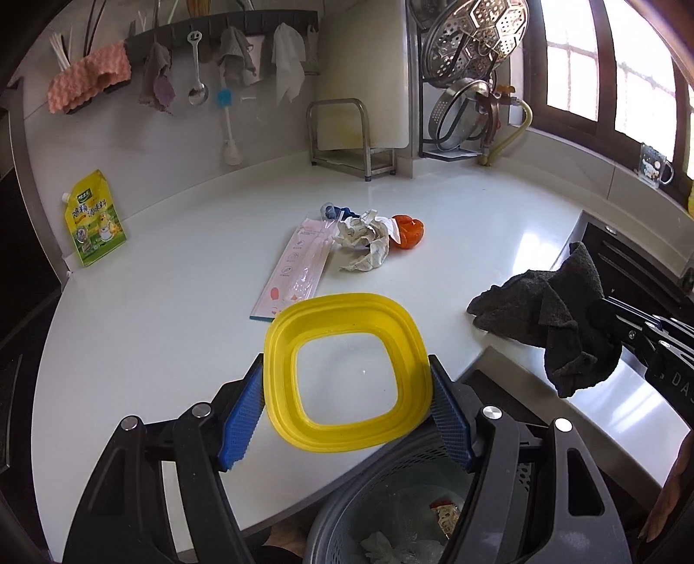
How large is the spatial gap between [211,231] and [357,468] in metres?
0.389

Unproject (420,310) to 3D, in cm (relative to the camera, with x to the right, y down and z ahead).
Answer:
(6.4, 1.7, 22.5)

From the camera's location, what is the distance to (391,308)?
12.8cm

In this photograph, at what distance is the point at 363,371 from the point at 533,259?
26.0cm

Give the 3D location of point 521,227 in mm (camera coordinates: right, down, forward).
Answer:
(270, -98, 339)

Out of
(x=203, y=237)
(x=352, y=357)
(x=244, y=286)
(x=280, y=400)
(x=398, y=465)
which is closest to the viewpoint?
(x=280, y=400)

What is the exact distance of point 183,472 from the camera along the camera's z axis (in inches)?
1.81

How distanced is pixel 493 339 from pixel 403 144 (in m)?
0.356

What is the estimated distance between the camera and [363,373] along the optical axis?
183 mm

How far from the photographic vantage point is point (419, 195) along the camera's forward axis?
0.427 metres

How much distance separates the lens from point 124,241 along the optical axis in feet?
1.339

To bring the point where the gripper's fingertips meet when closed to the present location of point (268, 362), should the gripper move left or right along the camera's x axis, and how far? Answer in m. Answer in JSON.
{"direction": "left", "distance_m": 0.033}

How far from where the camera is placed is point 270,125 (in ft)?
1.690

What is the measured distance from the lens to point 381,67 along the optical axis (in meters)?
0.347

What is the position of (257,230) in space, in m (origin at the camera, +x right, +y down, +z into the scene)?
(-0.129, -0.086, 0.361)

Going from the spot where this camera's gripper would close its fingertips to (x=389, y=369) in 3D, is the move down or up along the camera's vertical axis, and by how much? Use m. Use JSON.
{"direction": "down", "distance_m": 0.022}

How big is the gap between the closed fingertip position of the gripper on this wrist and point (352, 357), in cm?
6.5

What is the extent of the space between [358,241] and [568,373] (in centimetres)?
21.0

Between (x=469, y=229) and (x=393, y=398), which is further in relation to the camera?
(x=469, y=229)

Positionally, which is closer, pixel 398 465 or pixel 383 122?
pixel 398 465

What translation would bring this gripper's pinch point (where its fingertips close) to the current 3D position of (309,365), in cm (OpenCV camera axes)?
(-2.7, 2.0, 5.9)

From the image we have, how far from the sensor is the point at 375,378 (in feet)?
0.585

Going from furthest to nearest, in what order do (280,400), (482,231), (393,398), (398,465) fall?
(482,231)
(398,465)
(393,398)
(280,400)

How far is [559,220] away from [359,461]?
1.663ft

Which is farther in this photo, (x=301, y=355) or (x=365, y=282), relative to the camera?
(x=365, y=282)

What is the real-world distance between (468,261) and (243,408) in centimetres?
27.0

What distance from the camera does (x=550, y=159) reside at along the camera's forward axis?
1.529 ft
